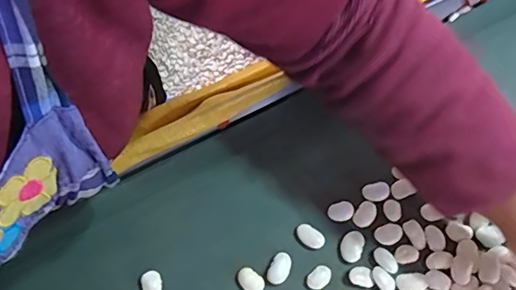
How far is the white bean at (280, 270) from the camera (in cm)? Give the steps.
Edge pixels: (287, 253), (272, 284)
Physical span ≈ 2.9 cm
Apparent span = sqrt((287 - 272)^2 + (284 - 253)^2) = 34 px
Focal length ≈ 480 px
Distance = focal length * physical span / apparent span = 480 * 2.9 / 34 = 40.9 cm
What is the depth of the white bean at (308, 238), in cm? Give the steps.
Edge pixels: (296, 227), (323, 245)
Physical span ≈ 2.8 cm
Apparent span = sqrt((323 - 296)^2 + (245 - 227)^2) = 32 px
Distance = focal length * physical span / apparent span = 480 * 2.8 / 32 = 42.0 cm
